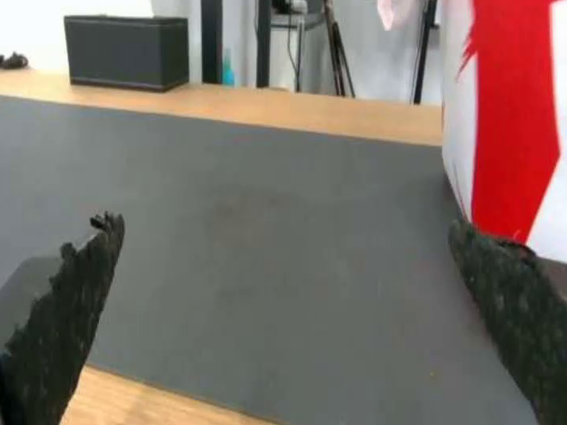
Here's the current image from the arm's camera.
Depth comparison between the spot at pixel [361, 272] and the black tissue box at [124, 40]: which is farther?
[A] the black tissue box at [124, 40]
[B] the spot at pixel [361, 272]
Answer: A
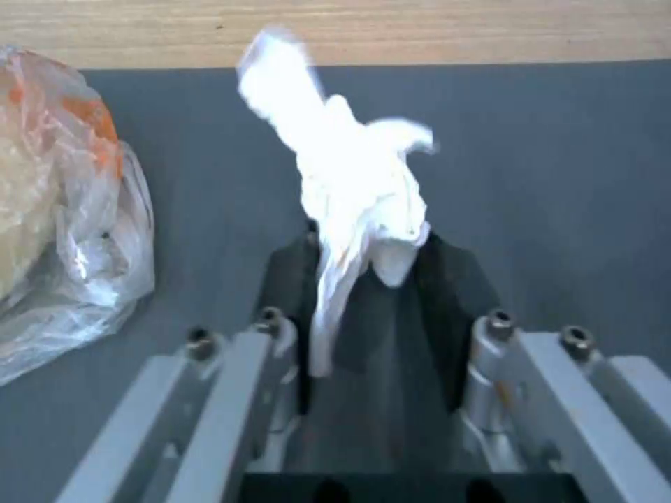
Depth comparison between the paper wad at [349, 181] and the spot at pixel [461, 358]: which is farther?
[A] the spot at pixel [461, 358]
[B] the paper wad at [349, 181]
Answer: B
